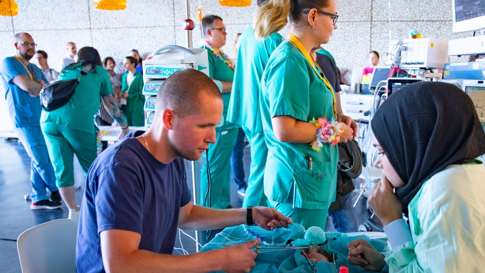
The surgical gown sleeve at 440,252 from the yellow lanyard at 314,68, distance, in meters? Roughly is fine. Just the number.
1.2
